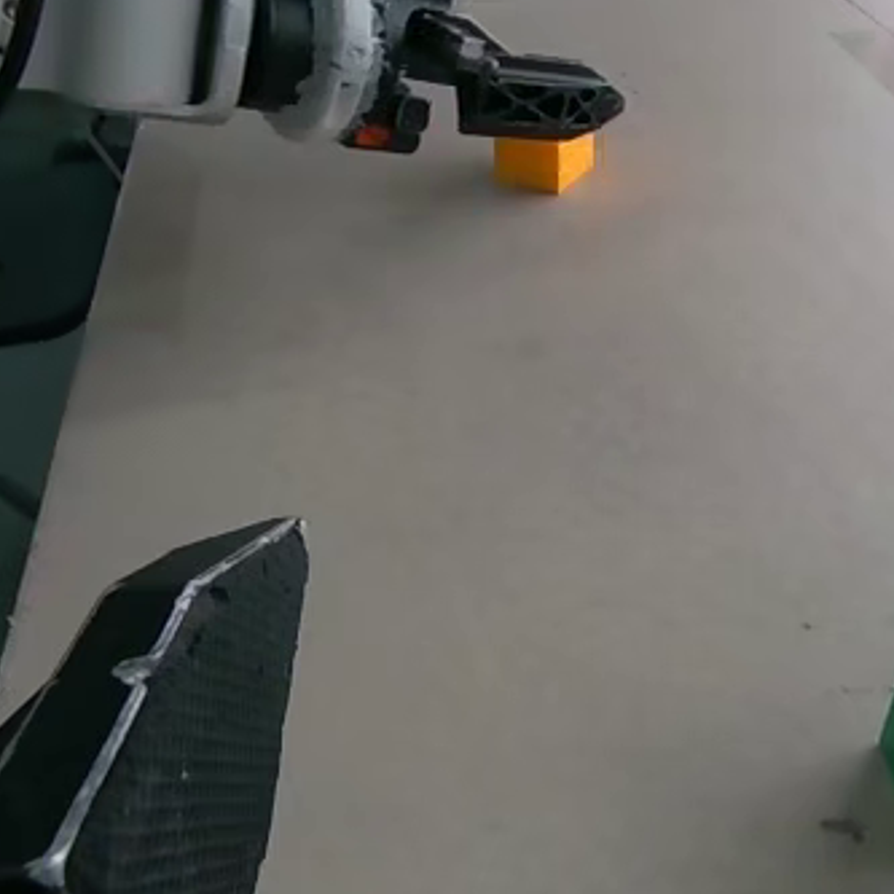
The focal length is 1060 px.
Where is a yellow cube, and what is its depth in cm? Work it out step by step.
Position in the image: (524, 162)
Edge pixels: (495, 168), (594, 162)
Span in pixels = √((594 - 495)² + (168 - 162)²) = 99 px
Physical span ≈ 4.0 cm
Distance from the camera = focal length × physical span / span in pixels = 1060 × 4.0 / 99 = 42.8 cm
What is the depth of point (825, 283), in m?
0.37
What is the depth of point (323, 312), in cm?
36.2
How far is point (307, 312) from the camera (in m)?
0.36
